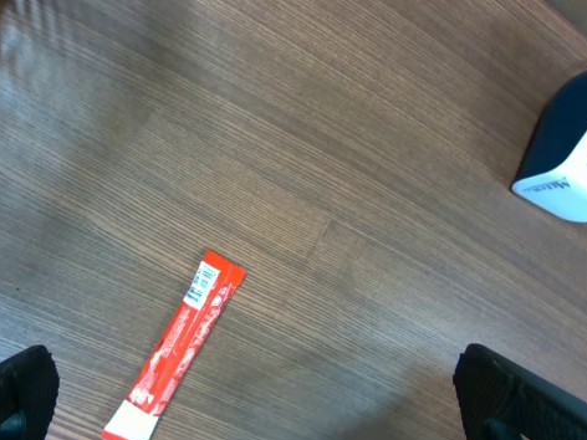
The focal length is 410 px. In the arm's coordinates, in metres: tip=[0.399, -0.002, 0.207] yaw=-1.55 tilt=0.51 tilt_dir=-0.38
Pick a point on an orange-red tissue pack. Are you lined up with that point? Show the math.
Orange-red tissue pack: at (220, 275)
Going straight down, the gripper lands at: (195, 271)
Offset right in the image ≈ 0.019 m
Offset up in the image ≈ -0.002 m
Image right, in the arm's axes = (cos(yaw), sin(yaw)) = (cos(-1.55), sin(-1.55)) = (0.021, -1.000)
Image up, in the arm's axes = (-sin(yaw), cos(yaw)) = (1.000, 0.021)
Move = offset right · image right + offset up · image up = 0.019 · (0.021, -1.000) + (-0.002) · (1.000, 0.021) = (-0.002, -0.019) m
New position = tip + move = (0.399, -0.002) + (-0.002, -0.019) = (0.397, -0.021) m
Distance to move = √((-0.002)² + (-0.019)²) = 0.019 m
Lined up (within 0.02 m)? 0.019 < 0.02, so yes
